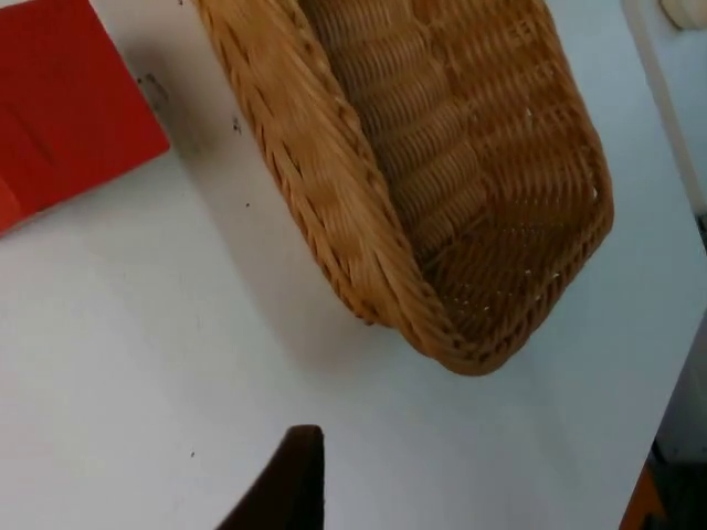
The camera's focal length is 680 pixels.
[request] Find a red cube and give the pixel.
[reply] (61,99)
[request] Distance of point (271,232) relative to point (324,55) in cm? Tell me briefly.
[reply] The distance of point (324,55) from point (271,232) is about 8.3 cm.
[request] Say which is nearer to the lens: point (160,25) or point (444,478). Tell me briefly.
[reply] Point (160,25) and point (444,478) differ in depth, and the closer of them is point (160,25).
